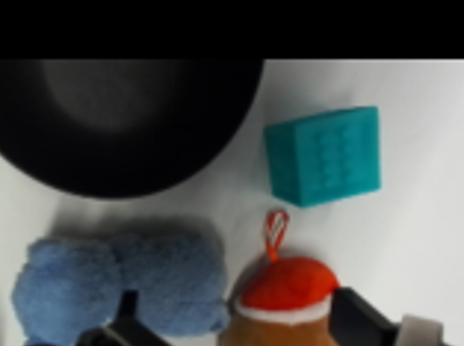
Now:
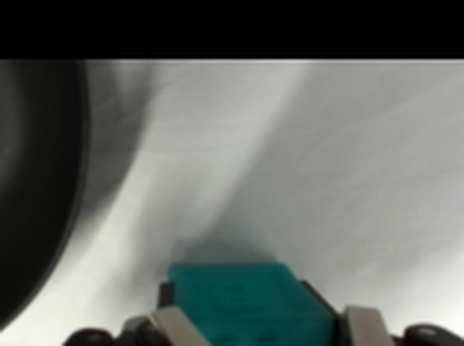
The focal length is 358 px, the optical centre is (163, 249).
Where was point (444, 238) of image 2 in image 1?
[423, 91]
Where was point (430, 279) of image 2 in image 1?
[419, 119]
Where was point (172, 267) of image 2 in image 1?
[270, 137]
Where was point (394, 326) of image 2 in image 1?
[404, 154]
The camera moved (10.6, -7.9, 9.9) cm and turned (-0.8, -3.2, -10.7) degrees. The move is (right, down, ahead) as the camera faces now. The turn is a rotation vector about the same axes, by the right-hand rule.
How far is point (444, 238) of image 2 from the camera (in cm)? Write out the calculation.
In image 1: (423, 91)
Lens distortion: small
Corrected for the turn = (423, 91) rotated by (0.8, 3.2, 10.7) degrees = (484, 133)
Parallax in y = 133 - 238 = -105 px
Pixels from centre = 133 - 249 = -116 px
Depth = (focal length * move down - pixels from centre * move ahead) / parallax = (358 * (-7.9) - (-116) * 9.9) / (-105) = (-2828.2 - (-1148.4)) / (-105) = -1679.8 / (-105) = 16.0 cm
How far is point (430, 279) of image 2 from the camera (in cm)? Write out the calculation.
In image 1: (419, 119)
Lens distortion: small
Corrected for the turn = (419, 119) rotated by (0.8, 3.2, 10.7) degrees = (473, 162)
Parallax in y = 162 - 279 = -117 px
Pixels from centre = 162 - 249 = -87 px
Depth = (focal length * move down - pixels from centre * move ahead) / parallax = (358 * (-7.9) - (-87) * 9.9) / (-117) = (-2828.2 - (-861.3)) / (-117) = -1966.9 / (-117) = 16.8 cm
